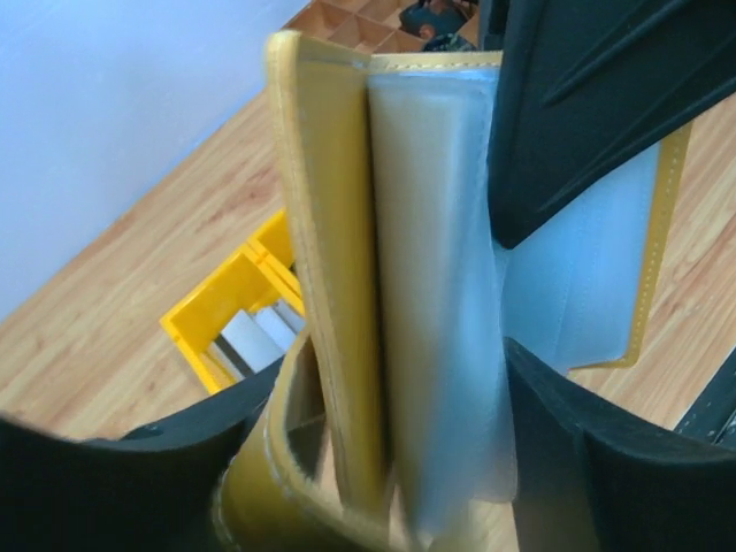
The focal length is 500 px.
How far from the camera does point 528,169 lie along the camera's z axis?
0.113 m

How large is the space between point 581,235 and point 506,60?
0.055 m

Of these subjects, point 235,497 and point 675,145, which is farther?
point 675,145

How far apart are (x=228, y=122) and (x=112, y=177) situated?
0.586 feet

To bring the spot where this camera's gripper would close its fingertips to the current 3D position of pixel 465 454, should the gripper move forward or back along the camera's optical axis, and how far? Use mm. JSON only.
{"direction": "back", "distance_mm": 29}

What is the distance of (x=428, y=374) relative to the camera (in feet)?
0.368

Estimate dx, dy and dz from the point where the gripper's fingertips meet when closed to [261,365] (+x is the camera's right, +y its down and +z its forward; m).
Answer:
(-0.124, 0.075, 0.388)

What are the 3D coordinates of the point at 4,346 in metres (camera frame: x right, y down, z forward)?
(-0.476, 0.093, 0.687)

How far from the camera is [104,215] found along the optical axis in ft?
2.391

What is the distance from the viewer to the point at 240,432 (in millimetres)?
82

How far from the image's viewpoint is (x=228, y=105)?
76.4cm

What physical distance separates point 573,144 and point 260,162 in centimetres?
63.6

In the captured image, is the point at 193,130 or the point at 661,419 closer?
the point at 661,419

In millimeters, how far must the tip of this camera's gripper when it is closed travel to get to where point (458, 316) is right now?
41

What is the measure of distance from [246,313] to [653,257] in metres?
0.486

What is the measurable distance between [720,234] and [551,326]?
433 millimetres

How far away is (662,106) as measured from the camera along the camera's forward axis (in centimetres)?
10.7

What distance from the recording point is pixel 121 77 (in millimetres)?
650

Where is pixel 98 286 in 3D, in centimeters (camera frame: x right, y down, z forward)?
(-35.6, 1.5, 68.7)

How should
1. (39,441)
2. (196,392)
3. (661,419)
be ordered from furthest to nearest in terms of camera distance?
(196,392) → (661,419) → (39,441)

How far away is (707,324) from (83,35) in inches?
28.95

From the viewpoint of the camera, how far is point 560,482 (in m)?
0.080

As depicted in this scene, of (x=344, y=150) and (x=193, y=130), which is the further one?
(x=193, y=130)

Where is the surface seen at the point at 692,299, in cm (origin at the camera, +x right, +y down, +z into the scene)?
(30.7, 2.2, 44.2)

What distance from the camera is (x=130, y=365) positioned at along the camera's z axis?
0.611m

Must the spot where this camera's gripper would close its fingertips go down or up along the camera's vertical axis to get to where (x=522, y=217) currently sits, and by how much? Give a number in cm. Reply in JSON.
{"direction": "up", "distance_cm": 3.4}

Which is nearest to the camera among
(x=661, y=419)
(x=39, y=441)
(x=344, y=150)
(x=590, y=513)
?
(x=39, y=441)
